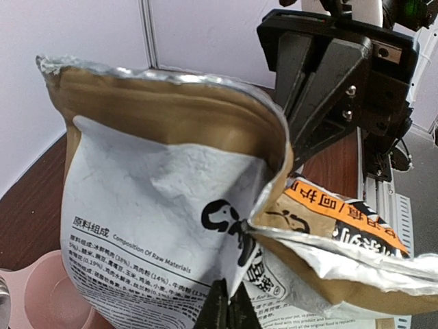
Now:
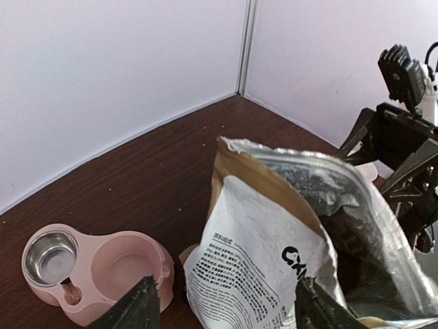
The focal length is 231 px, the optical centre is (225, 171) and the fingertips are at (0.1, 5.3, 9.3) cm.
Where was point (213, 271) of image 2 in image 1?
[91, 282]
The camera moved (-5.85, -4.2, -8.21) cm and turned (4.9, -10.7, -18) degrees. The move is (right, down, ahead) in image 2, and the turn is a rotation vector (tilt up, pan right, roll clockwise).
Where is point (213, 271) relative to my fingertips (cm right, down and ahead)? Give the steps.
In image 1: (91, 282)
Lens distortion: too large to triangulate
Depth by eye ≈ 19.9 cm
Right of the camera ≈ -1.1 cm
Down from the camera ≈ 9.2 cm
Offset = (right, down, depth) - fingertips = (-1.1, 9.2, 19.9) - (0.1, 5.3, 9.3) = (-1.2, 3.9, 10.6) cm
If I closed now, would that point be between the fingertips? no
